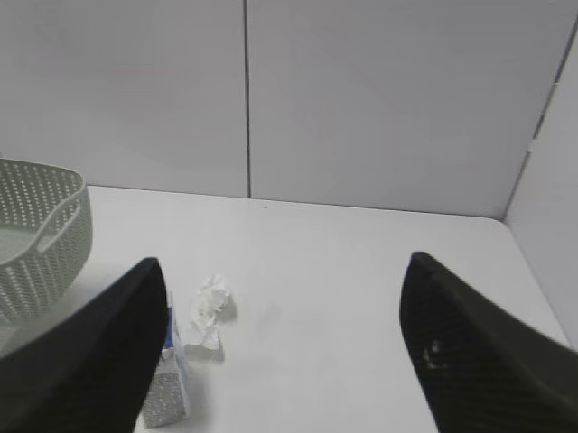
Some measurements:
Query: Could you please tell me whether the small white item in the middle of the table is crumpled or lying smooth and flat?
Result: It looks crumpled.
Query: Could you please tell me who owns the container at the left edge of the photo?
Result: I'm sorry, but I can't tell from the photo who owns it.
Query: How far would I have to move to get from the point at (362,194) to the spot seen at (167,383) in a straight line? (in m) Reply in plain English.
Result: About 0.369 metres apart.
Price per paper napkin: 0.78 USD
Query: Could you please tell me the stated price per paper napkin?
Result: 0.78 USD
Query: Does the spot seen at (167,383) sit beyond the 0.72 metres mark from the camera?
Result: No.
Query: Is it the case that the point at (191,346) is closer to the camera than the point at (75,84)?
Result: Yes.
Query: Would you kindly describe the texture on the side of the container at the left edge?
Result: A fine, mesh-like pattern
